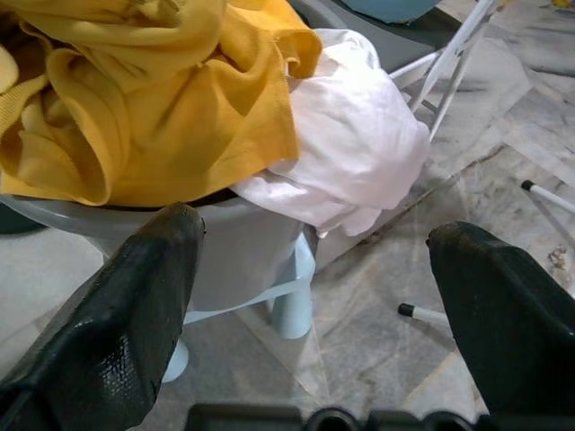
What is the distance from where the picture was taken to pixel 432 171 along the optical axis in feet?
3.39

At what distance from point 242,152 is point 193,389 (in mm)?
641

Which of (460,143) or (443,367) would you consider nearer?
(443,367)

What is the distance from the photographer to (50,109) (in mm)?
202

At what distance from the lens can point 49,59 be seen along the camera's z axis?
0.18 m

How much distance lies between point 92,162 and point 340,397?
27.00 inches

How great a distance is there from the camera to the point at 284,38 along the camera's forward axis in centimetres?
25.5

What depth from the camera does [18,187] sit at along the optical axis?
0.669ft

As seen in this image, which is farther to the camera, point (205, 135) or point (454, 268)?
point (205, 135)

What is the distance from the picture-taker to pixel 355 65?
28.9 centimetres

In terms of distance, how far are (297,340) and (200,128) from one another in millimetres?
646

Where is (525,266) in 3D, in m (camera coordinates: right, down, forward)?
(0.047, 0.010, 0.072)

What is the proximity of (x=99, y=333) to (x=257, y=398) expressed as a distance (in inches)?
29.06

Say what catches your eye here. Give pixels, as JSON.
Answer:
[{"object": "grey plastic basket", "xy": [235, 253]}]

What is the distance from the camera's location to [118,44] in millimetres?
179

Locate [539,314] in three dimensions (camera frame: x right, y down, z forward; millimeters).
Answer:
(43, 17, 62)

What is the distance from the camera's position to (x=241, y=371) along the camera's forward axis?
0.73 metres

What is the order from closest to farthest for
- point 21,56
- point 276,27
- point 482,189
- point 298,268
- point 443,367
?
point 21,56 → point 276,27 → point 298,268 → point 443,367 → point 482,189
